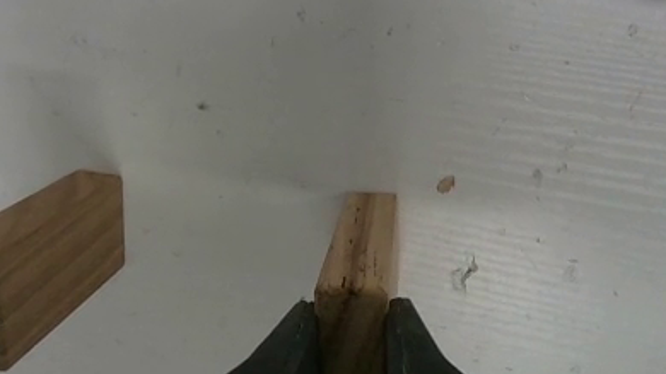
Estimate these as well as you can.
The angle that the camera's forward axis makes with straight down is 21°.
